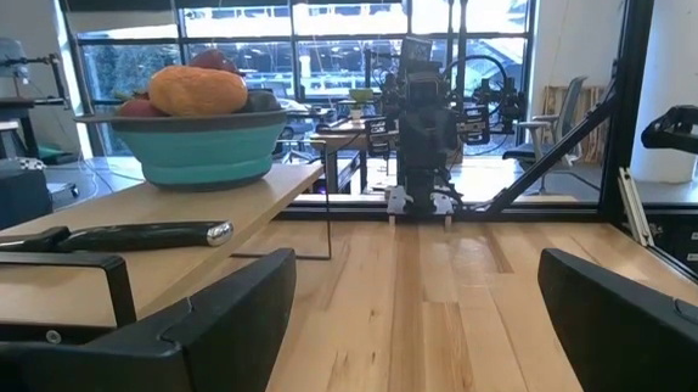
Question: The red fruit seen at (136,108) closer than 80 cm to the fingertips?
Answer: yes

